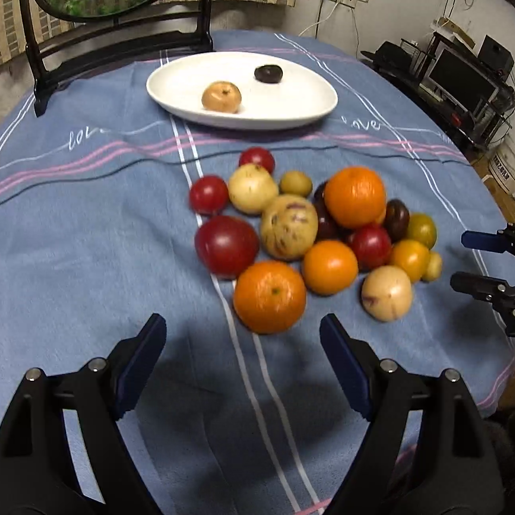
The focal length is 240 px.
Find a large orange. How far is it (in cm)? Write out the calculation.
Location: (269, 296)
Edges: (233, 297), (306, 297)
Size in the image = 306 - 233 = 73 px
True size: about 4.2 cm
Distance = focal length * true size / size in the image = 240 * 4.2 / 73 = 13.8 cm
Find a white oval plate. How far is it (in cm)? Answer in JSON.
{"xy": [304, 97], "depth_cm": 29.1}
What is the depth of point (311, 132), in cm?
25.5
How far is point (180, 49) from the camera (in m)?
0.364
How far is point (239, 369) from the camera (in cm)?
13.6
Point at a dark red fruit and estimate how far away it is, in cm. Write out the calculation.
Location: (227, 244)
Edges: (206, 221), (247, 267)
Size in the image = sqrt((247 - 206)^2 + (267 - 221)^2) = 62 px
True size: about 3.7 cm
Distance = focal length * true size / size in the image = 240 * 3.7 / 62 = 14.3 cm
